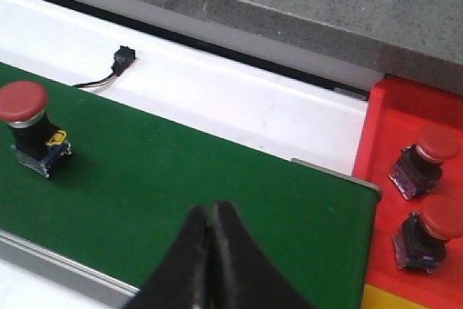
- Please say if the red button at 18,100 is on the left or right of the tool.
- Left, no doubt.
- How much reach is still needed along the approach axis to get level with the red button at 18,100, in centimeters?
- The red button at 18,100: 20.1 cm.
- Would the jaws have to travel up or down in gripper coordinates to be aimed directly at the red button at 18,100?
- The gripper should go down.
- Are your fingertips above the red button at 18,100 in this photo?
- No.
